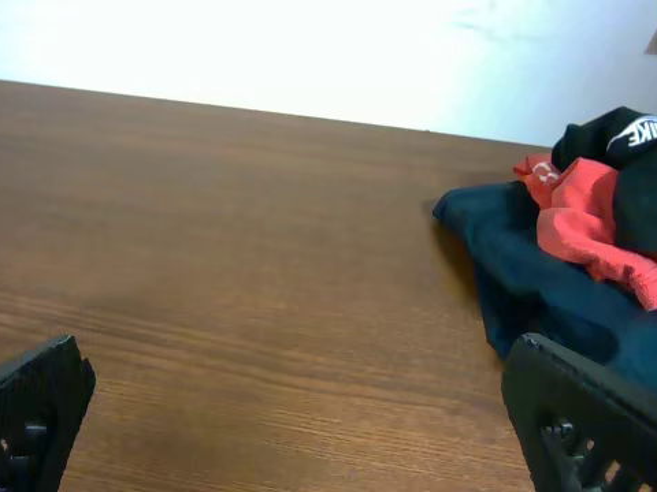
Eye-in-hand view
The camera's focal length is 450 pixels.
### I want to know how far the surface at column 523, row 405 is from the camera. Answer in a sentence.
I'd estimate 9.3 centimeters.

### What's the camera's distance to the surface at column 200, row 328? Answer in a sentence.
Its depth is about 30.3 centimeters.

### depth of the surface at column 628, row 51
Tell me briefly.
Around 53.1 centimeters.

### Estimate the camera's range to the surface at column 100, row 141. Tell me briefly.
Around 49.1 centimeters.

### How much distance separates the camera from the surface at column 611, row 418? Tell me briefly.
6.9 centimeters, roughly.

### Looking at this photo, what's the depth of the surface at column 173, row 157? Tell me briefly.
Close to 47.9 centimeters.

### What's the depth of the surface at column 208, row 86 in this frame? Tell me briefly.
Close to 58.6 centimeters.

